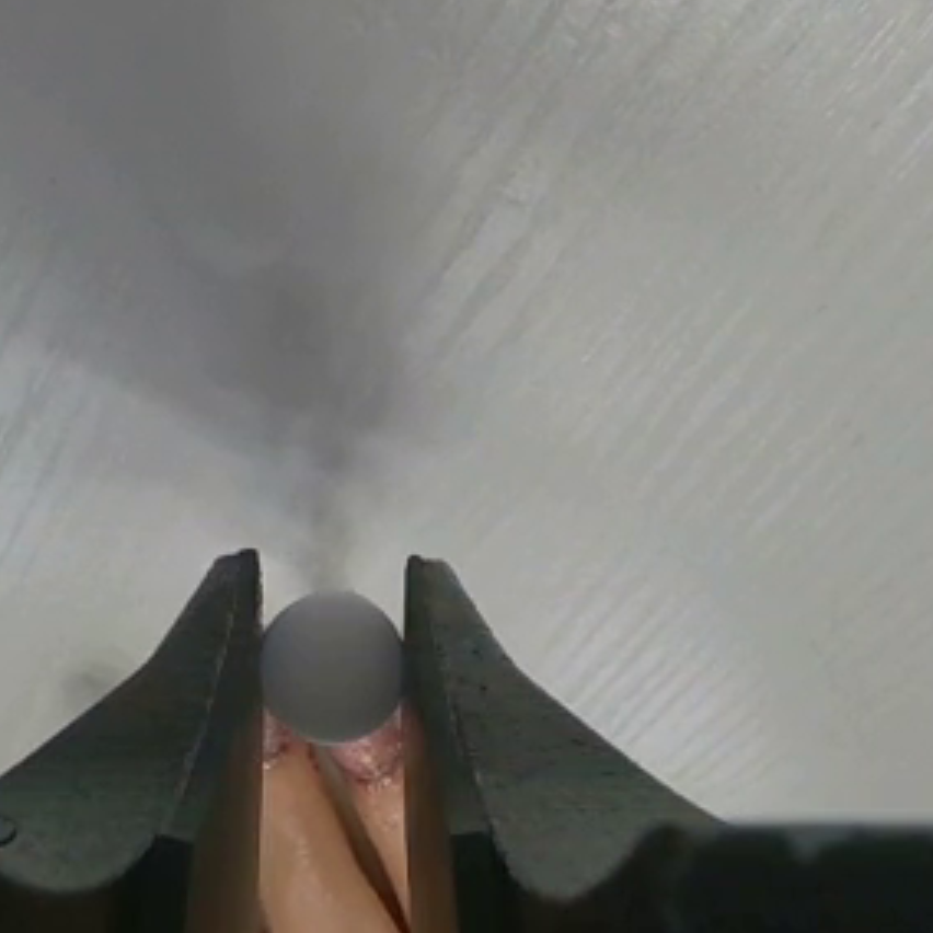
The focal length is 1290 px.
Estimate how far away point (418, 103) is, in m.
0.13
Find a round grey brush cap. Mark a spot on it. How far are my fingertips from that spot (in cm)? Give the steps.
Where the fingertips would meet: pixel (338, 583), depth: about 14.9 cm
Round grey brush cap: pixel (333, 652), depth: about 12.5 cm
Forward = object depth - fingertip depth = 12.5 - 14.9 = -2.4 cm
Right of the fingertips: about 0.0 cm
Down from the fingertips: about 0.4 cm
Straight-line distance = sqrt(forward^2 + right^2 + down^2) = sqrt((-2.4)^2 + 0.0^2 + 0.4^2) = 2.4 cm
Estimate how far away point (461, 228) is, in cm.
13.7
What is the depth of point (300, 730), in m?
0.13
